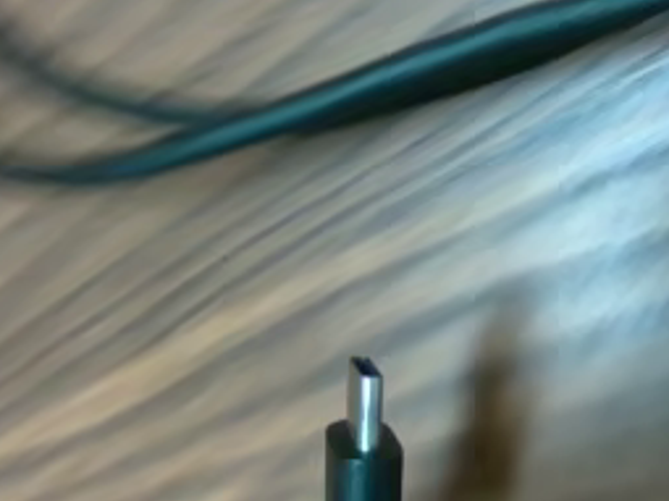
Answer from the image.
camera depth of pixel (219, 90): 12.6 cm
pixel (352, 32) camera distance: 11.7 cm
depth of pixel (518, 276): 10.7 cm
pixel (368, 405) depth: 8.4 cm
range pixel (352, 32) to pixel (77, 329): 6.6 cm
